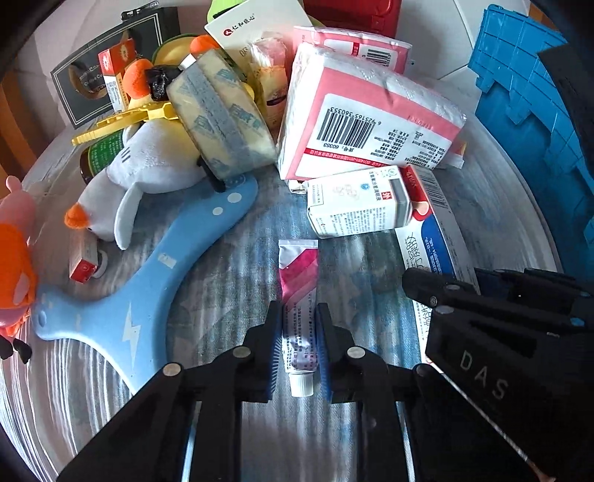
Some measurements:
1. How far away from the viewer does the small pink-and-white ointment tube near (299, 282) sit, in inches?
4.9 inches
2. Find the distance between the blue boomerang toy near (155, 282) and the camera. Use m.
0.121 metres
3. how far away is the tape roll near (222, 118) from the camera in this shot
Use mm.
113 millimetres
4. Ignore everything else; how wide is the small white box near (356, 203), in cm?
4.0 centimetres
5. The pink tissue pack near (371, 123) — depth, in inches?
4.2 inches
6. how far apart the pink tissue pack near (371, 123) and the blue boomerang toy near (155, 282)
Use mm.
158 millimetres
